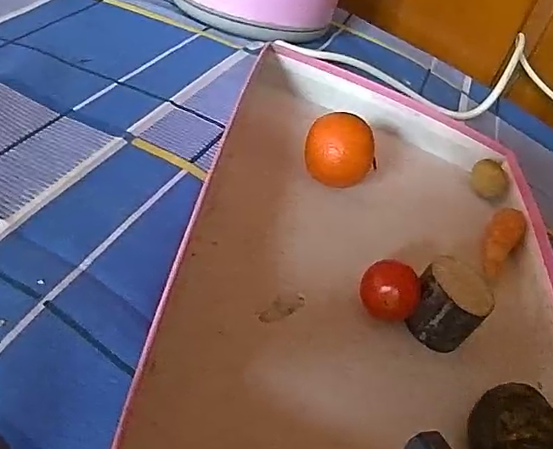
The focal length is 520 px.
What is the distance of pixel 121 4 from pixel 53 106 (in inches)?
6.86

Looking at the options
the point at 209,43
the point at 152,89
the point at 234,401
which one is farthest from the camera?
the point at 209,43

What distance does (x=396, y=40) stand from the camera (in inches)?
20.03

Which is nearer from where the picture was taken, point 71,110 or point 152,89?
point 71,110

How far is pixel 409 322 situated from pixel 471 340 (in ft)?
0.127

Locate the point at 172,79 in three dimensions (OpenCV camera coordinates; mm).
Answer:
(-64, -93, 319)

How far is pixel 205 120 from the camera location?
0.291 meters

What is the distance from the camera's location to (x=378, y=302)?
0.681 ft

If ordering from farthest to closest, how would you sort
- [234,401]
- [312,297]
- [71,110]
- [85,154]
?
[71,110] → [85,154] → [312,297] → [234,401]

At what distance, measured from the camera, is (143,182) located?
0.777ft

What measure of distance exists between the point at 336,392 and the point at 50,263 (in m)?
0.119

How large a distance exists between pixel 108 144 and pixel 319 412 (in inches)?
6.49

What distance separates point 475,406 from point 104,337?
0.145 meters

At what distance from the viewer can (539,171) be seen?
1.390 ft

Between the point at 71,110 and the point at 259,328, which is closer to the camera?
the point at 259,328

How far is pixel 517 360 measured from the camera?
0.233 metres

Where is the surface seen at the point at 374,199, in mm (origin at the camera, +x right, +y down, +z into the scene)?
(54, -14, 284)

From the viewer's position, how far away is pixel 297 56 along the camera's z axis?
32.9 centimetres

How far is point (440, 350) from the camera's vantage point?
0.715ft

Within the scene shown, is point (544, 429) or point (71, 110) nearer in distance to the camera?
point (544, 429)

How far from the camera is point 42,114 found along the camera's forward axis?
0.256m

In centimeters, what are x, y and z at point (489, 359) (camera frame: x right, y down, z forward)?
(10.2, 6.0, 22.7)

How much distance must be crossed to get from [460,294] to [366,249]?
0.185 ft
